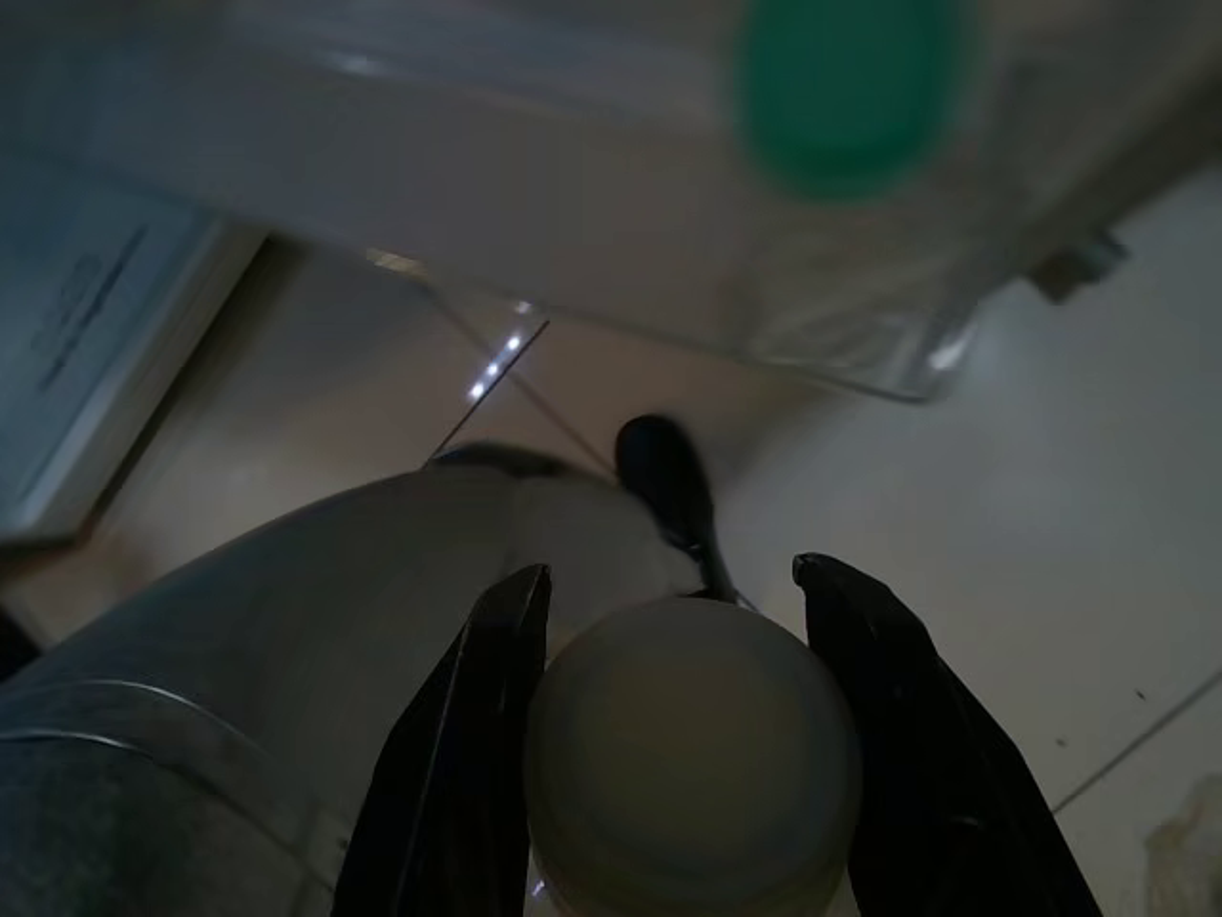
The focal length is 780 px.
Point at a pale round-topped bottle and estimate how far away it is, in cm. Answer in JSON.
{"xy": [694, 753], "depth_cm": 7.6}
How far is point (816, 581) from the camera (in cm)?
9.7
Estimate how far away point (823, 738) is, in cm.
7.8
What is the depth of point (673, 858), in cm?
7.0
